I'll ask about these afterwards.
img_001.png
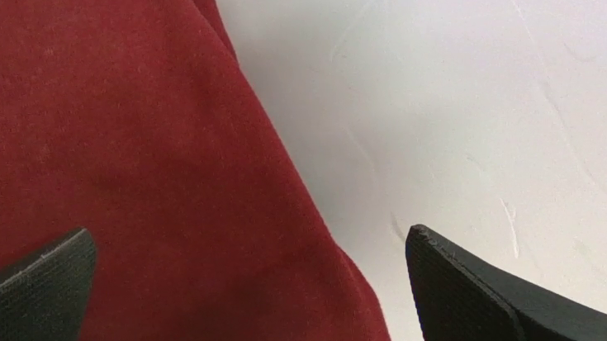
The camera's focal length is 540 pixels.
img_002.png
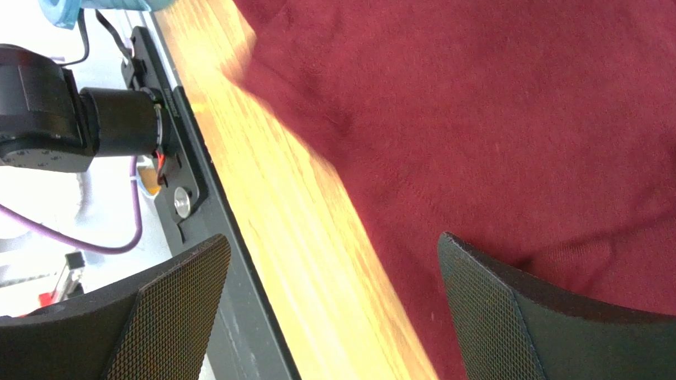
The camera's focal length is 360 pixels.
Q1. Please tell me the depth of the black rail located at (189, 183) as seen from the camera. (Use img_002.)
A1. Roughly 34cm.

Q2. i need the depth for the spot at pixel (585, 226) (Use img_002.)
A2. About 13cm from the camera.

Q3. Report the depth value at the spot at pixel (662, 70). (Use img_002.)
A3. Approximately 11cm.

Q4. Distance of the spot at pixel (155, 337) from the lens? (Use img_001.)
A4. 19cm, roughly.

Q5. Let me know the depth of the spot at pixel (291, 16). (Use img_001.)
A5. Estimated at 26cm.

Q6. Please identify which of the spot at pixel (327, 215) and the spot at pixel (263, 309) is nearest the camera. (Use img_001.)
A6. The spot at pixel (263, 309).

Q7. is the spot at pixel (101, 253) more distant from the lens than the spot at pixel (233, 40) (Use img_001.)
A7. No.

